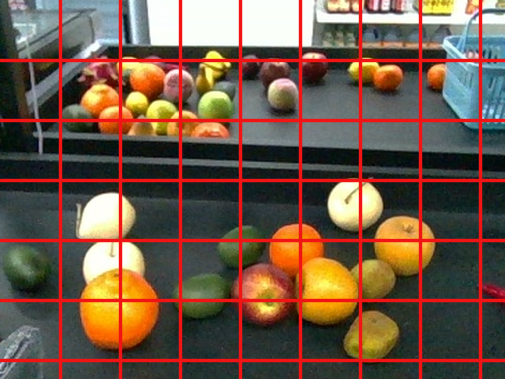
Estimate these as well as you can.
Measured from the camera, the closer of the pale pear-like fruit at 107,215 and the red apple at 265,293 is the red apple.
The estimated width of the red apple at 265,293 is 79mm.
